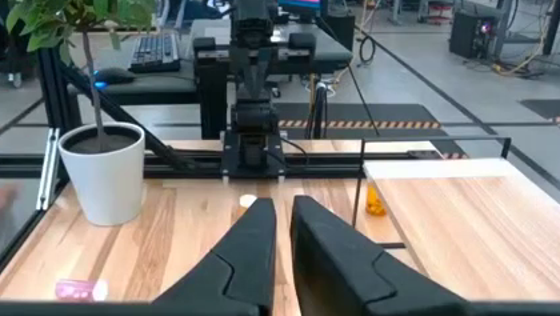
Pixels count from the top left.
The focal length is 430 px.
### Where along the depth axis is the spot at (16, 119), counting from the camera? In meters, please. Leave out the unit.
3.00

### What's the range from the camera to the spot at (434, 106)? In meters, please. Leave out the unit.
2.96

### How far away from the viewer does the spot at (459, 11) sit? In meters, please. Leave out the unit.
4.02

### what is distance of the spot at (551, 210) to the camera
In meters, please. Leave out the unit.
0.49

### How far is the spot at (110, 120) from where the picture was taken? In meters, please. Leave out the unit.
0.72

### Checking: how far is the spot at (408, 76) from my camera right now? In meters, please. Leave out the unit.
3.58

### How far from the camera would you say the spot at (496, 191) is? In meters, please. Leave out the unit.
0.52

